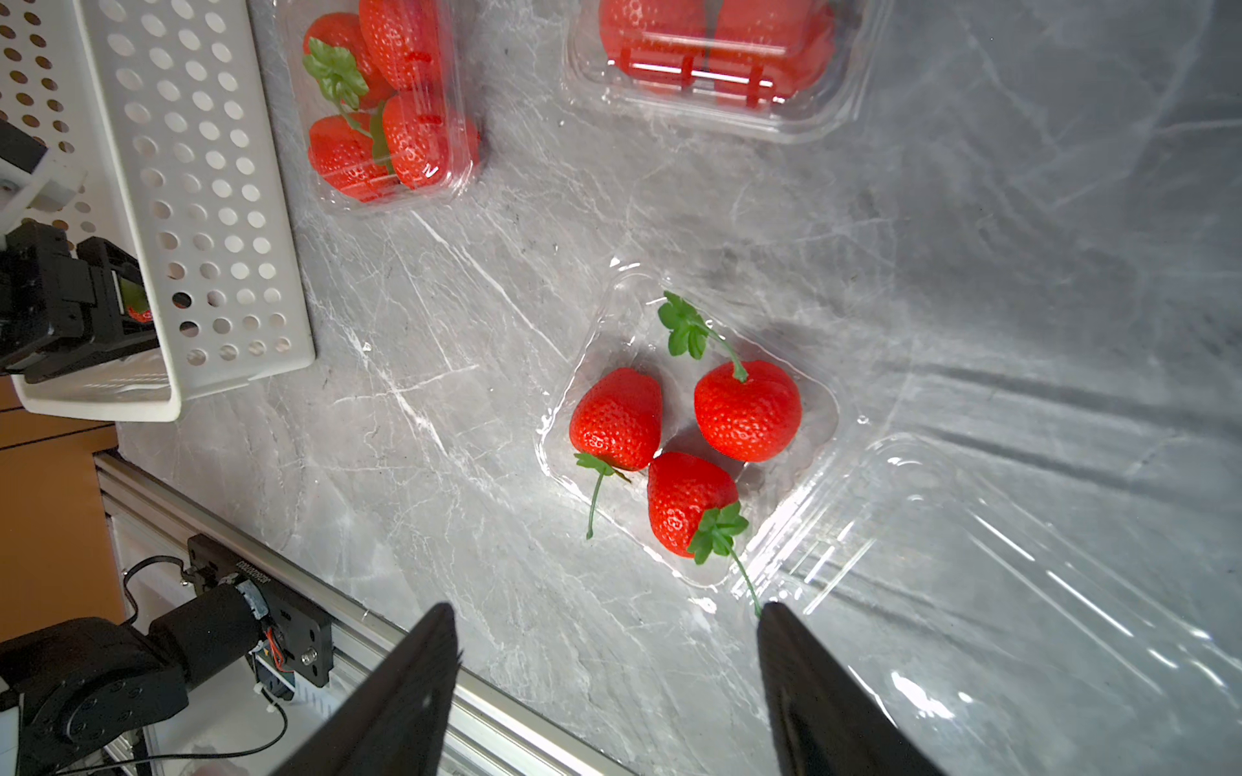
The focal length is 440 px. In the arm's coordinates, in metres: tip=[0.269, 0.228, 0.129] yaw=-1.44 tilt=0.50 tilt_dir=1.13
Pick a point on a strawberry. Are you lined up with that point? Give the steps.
Strawberry: pixel (618, 413)
Where the gripper would land: (707, 466)
Offset right in the image: about -0.037 m
Offset up in the image: about 0.018 m
Image right, in the arm's axes = (cos(yaw), sin(yaw)) = (cos(-1.44), sin(-1.44)) = (0.130, -0.991)
Image up, in the arm's axes = (-sin(yaw), cos(yaw)) = (0.991, 0.130)
Move = offset right * image right + offset up * image up = -0.037 * (0.130, -0.991) + 0.018 * (0.991, 0.130) = (0.013, 0.039) m
Target = tip + move = (0.269, 0.228) + (0.013, 0.039) = (0.282, 0.267) m
Distance to move = sqrt(0.013^2 + 0.039^2) = 0.041 m
Lined up (within 0.02 m)? 0.041 >= 0.02, so no
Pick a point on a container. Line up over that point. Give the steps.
Container: pixel (752, 68)
Where the gripper would land: (707, 466)
Offset right in the image: about 0.011 m
Offset up in the image: about 0.130 m
Image right, in the arm's axes = (cos(yaw), sin(yaw)) = (cos(-1.44), sin(-1.44)) = (0.130, -0.991)
Image up, in the arm's axes = (-sin(yaw), cos(yaw)) = (0.991, 0.130)
Move = offset right * image right + offset up * image up = 0.011 * (0.130, -0.991) + 0.130 * (0.991, 0.130) = (0.130, 0.006) m
Target = tip + move = (0.269, 0.228) + (0.130, 0.006) = (0.399, 0.234) m
Distance to move = sqrt(0.130^2 + 0.006^2) = 0.130 m
Lined up to begin with (within 0.02 m)? 0.130 >= 0.02, so no
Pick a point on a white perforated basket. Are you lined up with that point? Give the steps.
White perforated basket: pixel (131, 82)
Where the gripper would land: (707, 466)
Offset right in the image: about -0.285 m
Offset up in the image: about 0.159 m
Image right, in the arm's axes = (cos(yaw), sin(yaw)) = (cos(-1.44), sin(-1.44)) = (0.130, -0.991)
Image up, in the arm's axes = (-sin(yaw), cos(yaw)) = (0.991, 0.130)
Move = offset right * image right + offset up * image up = -0.285 * (0.130, -0.991) + 0.159 * (0.991, 0.130) = (0.121, 0.303) m
Target = tip + move = (0.269, 0.228) + (0.121, 0.303) = (0.390, 0.531) m
Distance to move = sqrt(0.121^2 + 0.303^2) = 0.326 m
Lined up (within 0.02 m)? 0.326 >= 0.02, so no
